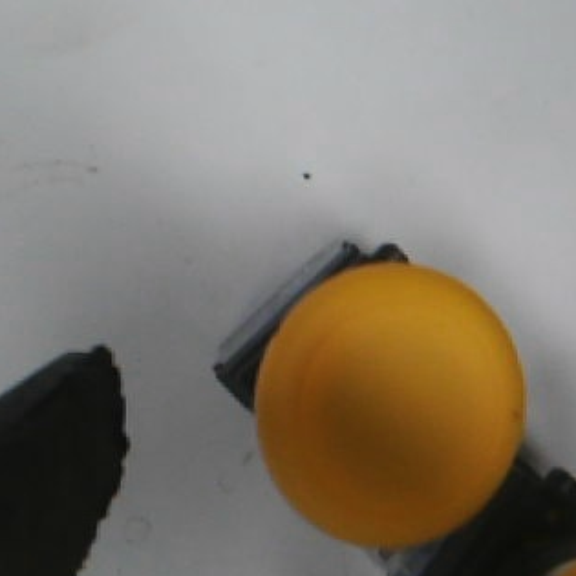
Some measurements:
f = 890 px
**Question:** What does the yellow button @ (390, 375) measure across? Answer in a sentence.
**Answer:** The true width of the yellow button @ (390, 375) is 3.8 cm.

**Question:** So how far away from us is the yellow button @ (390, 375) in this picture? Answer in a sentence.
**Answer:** The z-distance from the camera to the yellow button @ (390, 375) is 12.4 cm.

